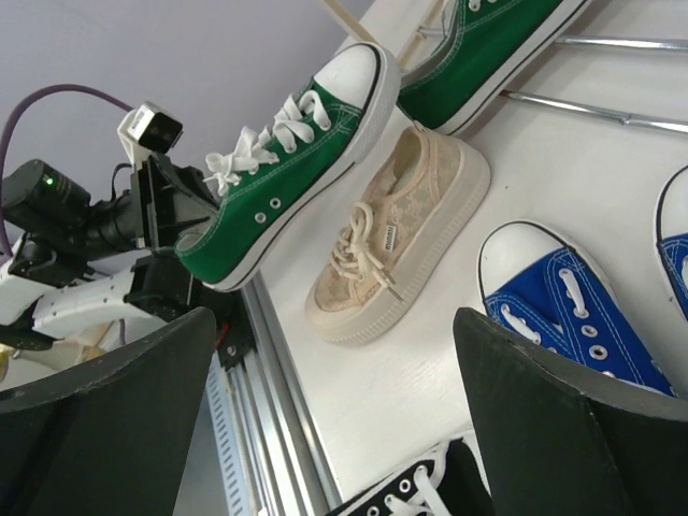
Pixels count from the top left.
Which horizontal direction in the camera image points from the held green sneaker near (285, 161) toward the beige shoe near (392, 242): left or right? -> right
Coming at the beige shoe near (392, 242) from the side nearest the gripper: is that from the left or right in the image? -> left
